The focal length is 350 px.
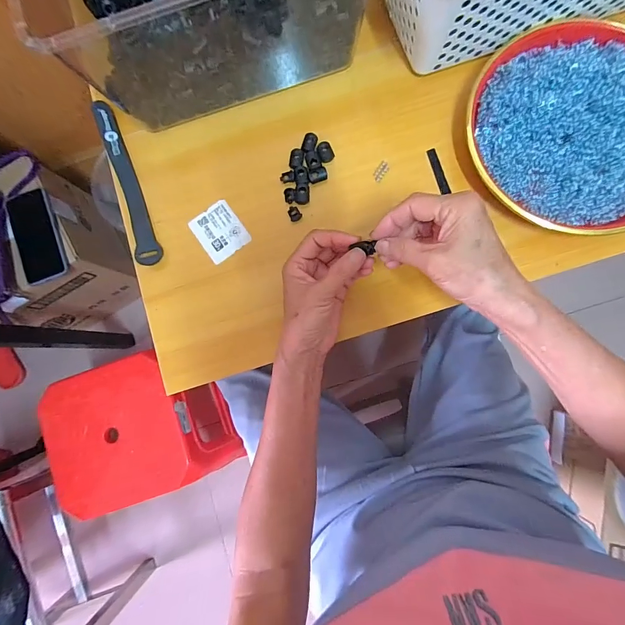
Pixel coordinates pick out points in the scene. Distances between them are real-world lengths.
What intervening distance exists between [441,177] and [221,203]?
0.240 m

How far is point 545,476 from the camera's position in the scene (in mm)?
421

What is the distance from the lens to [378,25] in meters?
0.403

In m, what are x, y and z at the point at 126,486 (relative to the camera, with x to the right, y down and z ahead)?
(-0.318, 0.297, 0.606)

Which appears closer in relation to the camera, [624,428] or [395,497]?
[624,428]

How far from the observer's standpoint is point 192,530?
2.929 ft

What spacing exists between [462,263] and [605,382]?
13.6cm

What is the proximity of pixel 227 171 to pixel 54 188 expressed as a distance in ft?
1.692

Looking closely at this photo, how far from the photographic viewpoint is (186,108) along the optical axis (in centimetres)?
38.5

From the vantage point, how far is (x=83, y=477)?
60.5 cm

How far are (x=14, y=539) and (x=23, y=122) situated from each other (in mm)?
774

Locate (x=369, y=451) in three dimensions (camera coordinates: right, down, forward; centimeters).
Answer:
(8.2, 19.9, 50.8)

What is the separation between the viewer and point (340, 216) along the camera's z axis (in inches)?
14.95

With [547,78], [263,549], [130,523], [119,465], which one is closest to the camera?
[263,549]

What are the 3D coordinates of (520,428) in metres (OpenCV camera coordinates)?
(0.279, 0.156, 0.476)

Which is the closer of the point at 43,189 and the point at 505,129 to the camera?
the point at 505,129

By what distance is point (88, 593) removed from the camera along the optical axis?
78.8cm

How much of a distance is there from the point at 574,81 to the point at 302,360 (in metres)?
0.382

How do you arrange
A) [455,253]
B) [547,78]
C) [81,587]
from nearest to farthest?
[455,253], [547,78], [81,587]

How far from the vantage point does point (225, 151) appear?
1.309 feet

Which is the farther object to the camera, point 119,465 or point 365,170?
point 119,465

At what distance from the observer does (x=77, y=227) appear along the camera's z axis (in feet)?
2.337

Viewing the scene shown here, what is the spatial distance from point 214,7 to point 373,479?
579mm
